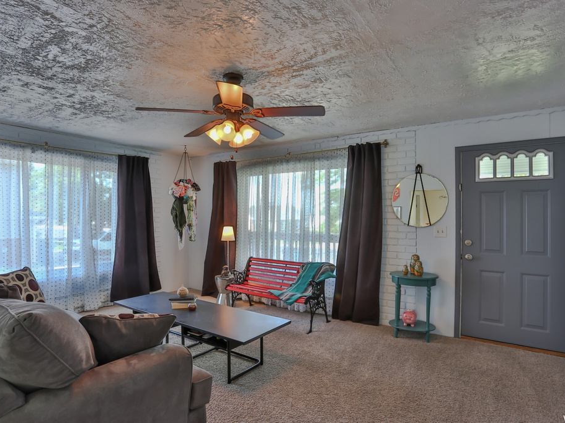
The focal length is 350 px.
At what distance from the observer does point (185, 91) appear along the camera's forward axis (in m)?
3.03

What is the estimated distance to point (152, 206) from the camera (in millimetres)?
5553

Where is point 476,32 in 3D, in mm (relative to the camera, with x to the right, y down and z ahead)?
(1151, -1063, 2058)

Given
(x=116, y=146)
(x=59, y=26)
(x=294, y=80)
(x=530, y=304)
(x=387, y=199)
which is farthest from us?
(x=116, y=146)

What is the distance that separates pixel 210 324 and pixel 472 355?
2.46 meters

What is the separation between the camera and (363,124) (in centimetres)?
407

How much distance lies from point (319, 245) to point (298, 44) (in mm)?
2969

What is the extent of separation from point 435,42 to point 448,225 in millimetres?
2260

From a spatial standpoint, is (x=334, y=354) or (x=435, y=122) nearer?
(x=334, y=354)

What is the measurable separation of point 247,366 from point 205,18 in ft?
8.69

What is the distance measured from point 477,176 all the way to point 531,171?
1.53 ft

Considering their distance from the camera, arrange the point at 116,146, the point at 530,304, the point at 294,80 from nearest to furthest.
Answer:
the point at 294,80 < the point at 530,304 < the point at 116,146

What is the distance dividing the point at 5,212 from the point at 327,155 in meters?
3.96

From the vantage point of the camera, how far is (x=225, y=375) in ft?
9.35

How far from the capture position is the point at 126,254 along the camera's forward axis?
508cm

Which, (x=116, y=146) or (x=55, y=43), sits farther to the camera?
(x=116, y=146)

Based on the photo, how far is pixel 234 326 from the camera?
2.79 metres

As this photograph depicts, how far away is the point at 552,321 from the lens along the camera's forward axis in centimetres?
333

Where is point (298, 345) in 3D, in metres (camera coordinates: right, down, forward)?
(0.16, 1.35, 3.50)

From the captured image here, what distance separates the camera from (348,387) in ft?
8.70

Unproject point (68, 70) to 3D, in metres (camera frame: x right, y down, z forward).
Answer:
(-1.62, -1.06, 2.62)

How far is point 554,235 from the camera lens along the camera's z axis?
3.34m

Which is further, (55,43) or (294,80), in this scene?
(294,80)
